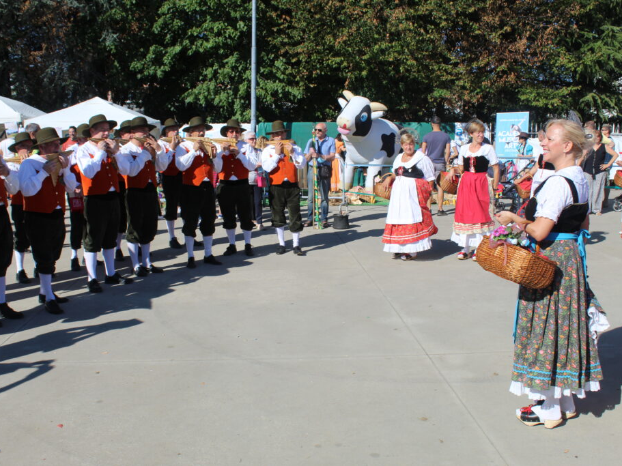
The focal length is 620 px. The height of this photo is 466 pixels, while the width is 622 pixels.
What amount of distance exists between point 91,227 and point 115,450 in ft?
12.0

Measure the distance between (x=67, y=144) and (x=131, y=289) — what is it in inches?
111

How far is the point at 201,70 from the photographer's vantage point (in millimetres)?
20937

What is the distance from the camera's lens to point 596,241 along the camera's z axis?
973 centimetres

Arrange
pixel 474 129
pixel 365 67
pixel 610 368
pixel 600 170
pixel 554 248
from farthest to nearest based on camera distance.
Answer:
pixel 365 67, pixel 600 170, pixel 474 129, pixel 610 368, pixel 554 248

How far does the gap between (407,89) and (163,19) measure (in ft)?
27.8

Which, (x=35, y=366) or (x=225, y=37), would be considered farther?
(x=225, y=37)

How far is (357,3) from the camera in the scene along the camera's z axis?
19694 mm

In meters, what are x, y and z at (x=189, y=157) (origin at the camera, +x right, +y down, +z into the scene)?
(-1.55, -0.96, 7.92)

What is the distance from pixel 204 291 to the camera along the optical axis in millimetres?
6877

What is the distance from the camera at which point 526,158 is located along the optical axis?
49.0ft

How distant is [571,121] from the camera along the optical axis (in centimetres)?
376

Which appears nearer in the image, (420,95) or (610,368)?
(610,368)

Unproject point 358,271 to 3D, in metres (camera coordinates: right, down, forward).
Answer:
(0.59, 0.48, 7.75)

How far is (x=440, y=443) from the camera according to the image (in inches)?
142

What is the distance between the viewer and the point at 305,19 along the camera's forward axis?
19423mm

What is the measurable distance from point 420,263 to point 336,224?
9.46ft

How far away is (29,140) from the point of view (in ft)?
22.4

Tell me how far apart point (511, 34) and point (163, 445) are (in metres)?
20.8

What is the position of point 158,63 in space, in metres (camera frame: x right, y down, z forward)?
(-5.07, -5.66, 20.64)

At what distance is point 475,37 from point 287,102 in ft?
21.7

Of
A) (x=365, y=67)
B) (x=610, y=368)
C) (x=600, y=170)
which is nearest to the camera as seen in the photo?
(x=610, y=368)
